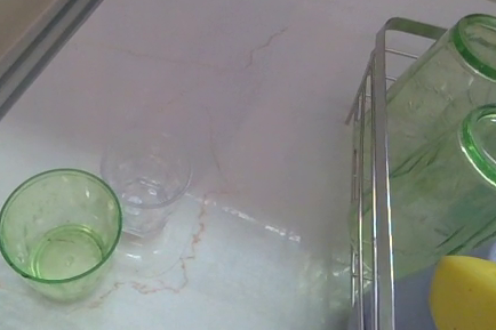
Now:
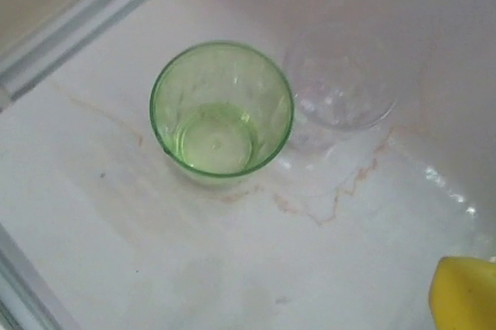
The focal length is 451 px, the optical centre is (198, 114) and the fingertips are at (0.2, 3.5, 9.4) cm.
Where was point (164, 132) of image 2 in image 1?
[19, 264]
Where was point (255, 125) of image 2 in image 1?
[96, 230]
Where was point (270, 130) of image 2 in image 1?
[109, 229]
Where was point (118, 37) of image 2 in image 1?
out of view
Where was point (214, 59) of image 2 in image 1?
[43, 188]
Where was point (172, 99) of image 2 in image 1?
[17, 235]
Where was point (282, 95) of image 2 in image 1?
[107, 196]
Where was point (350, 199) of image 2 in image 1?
[193, 261]
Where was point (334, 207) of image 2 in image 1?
[184, 273]
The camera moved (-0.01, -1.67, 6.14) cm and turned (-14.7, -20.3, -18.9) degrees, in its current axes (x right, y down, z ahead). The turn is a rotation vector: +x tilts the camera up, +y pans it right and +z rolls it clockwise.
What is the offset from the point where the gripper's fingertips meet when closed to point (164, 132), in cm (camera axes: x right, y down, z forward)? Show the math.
In image 1: (19, 264)
Lens distortion: small
Corrected for the turn = (19, 264) rotated by (14.7, 20.3, 18.9) degrees = (173, 104)
Parallax in y = 104 - 132 = -28 px
Pixels from centre = 104 - 114 = -10 px
Depth = (focal length * move down - pixels from centre * move ahead) / parallax = (451 * (-1.67) - (-10) * 6.14) / (-28) = (-753.17 - (-61.4)) / (-28) = -691.77 / (-28) = 24.7 cm
Right of the camera = (x - centre x) * depth / focal length = (164 - 198) * 24.7 / 451 = -1.9 cm
Down from the camera = (y - centre y) * depth / focal length = (132 - 114) * 24.7 / 451 = 1.0 cm
From the fingertips = (right, down, depth) - fingertips = (-1.9, 1.0, 24.7) - (0.2, 3.5, 9.4) = (-2.1, -2.5, 15.3) cm
Between the fingers? no
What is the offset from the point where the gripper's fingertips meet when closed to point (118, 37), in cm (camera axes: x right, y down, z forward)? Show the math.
In image 1: out of view, so can't triangulate
Estimated depth ~ 33.0 cm
Right of the camera = (x - centre x) * depth / focal length = (118 - 198) * 33.0 / 451 = -5.9 cm
Down from the camera = (y - centre y) * depth / focal length = (37 - 114) * 33.0 / 451 = -5.6 cm
From the fingertips = (right, down, depth) - fingertips = (-5.9, -5.6, 33.0) - (0.2, 3.5, 9.4) = (-6.1, -9.1, 23.6) cm
Between the fingers? no
